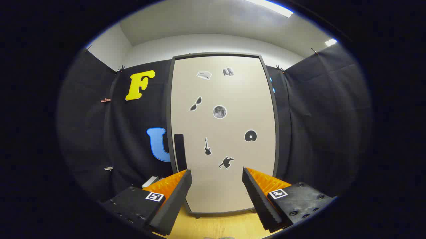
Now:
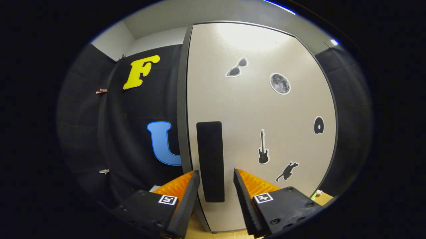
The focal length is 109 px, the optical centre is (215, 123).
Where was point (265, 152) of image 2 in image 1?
[208, 148]
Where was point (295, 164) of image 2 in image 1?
[231, 158]
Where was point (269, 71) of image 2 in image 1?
[216, 104]
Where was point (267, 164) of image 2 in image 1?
[212, 156]
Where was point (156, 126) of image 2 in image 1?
[153, 131]
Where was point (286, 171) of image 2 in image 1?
[225, 162]
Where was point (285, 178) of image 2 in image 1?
[226, 166]
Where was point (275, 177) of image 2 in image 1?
[217, 165]
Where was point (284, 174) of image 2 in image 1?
[224, 163]
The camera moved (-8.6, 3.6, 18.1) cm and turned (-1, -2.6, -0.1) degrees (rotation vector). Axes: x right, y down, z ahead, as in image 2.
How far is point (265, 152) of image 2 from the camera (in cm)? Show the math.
Match in image 1: (208, 148)
Lens distortion: too large to triangulate
Estimated depth ≈ 16.4 cm
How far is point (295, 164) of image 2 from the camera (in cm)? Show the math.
Match in image 1: (231, 158)
Lens distortion: too large to triangulate
Estimated depth ≈ 16.2 cm
